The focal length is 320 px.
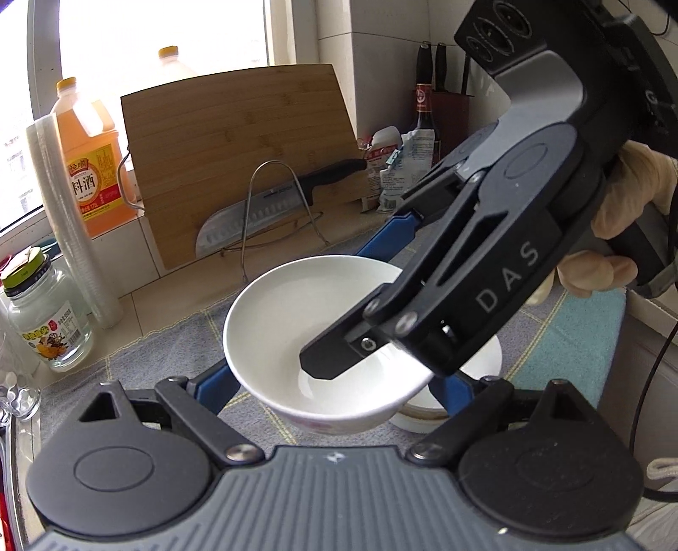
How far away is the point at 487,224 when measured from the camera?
6.7 cm

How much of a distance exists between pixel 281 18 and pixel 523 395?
2.384ft

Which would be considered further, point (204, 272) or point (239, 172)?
point (204, 272)

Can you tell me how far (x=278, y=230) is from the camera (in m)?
0.54

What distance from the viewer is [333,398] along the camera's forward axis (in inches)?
5.84

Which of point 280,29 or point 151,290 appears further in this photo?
point 280,29

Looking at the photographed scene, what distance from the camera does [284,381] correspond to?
0.15m

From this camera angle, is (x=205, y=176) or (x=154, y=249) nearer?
(x=205, y=176)

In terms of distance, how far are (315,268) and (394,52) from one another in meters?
0.60

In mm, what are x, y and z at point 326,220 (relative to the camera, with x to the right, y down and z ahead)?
(-18, -115, 564)

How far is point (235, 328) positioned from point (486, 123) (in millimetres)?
689

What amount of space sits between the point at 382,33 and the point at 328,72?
0.19 m

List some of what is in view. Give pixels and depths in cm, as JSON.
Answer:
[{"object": "white bowl", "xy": [291, 322], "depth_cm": 18.0}]

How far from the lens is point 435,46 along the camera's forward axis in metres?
0.56

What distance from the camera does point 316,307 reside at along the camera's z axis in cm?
18.8

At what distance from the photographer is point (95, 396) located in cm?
7.2

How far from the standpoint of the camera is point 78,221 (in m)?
0.29

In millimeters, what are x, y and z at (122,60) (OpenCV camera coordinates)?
(-327, -343, 306)
